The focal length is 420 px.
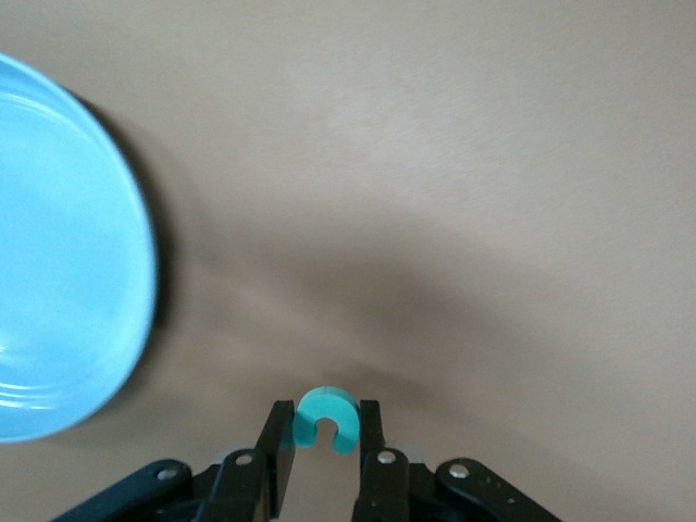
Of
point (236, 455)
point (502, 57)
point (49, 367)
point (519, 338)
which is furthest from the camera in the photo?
point (49, 367)

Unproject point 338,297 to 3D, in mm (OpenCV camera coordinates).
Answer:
(-7, 16, 218)

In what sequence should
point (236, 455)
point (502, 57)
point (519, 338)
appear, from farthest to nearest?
point (519, 338)
point (502, 57)
point (236, 455)

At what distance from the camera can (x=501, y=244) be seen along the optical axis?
20.5 cm

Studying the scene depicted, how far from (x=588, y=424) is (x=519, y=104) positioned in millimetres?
165

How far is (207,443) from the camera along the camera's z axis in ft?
0.79

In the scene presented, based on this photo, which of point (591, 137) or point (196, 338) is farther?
point (196, 338)

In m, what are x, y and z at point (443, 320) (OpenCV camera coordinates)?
(0.047, 0.028, 0.215)

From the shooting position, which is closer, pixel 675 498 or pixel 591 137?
pixel 591 137

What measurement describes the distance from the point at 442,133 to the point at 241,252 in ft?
0.38

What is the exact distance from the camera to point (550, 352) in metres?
0.21

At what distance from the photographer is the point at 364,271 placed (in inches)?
8.44

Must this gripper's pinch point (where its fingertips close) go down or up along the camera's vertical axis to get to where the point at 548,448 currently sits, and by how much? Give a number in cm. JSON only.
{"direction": "down", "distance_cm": 3.4}

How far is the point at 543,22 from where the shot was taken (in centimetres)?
18.7

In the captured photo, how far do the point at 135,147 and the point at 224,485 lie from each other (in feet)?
0.59

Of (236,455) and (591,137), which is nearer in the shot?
(236,455)

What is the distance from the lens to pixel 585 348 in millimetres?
210

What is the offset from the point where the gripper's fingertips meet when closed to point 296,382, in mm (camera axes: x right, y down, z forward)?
(-20, 1, 64)

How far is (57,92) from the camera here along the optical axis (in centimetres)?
19.1

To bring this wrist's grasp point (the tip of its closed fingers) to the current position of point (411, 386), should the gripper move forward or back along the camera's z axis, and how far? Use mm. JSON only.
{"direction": "forward", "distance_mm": 58}

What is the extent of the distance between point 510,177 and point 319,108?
97 mm

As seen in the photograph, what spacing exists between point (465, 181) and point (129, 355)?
18.8 cm

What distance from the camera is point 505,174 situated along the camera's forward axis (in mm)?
200

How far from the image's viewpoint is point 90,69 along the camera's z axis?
0.21 m

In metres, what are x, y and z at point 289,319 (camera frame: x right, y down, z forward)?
(-0.032, 0.028, 0.223)

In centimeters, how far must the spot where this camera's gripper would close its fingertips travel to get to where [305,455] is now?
8.5

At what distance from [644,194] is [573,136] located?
0.141 ft
